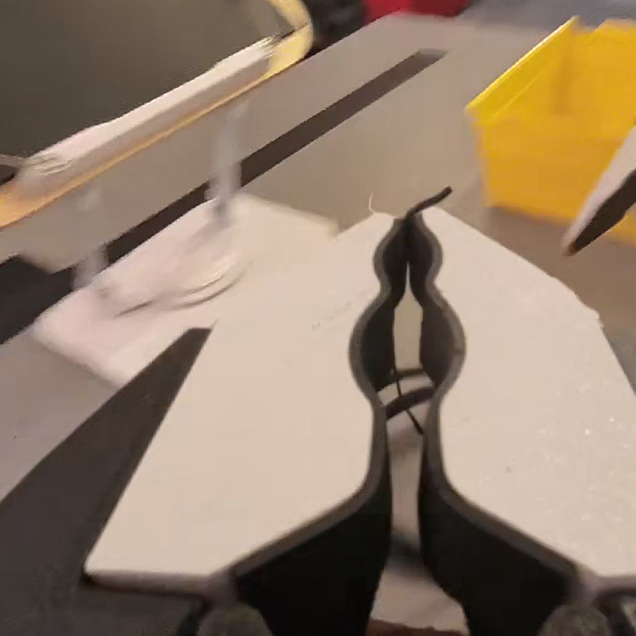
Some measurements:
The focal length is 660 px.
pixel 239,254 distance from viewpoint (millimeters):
601
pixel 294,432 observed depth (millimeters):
80
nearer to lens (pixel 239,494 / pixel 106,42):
pixel 239,494
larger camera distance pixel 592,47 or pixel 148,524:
pixel 592,47
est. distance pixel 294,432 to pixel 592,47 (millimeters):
676
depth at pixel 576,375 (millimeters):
82
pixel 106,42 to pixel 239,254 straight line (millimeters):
205
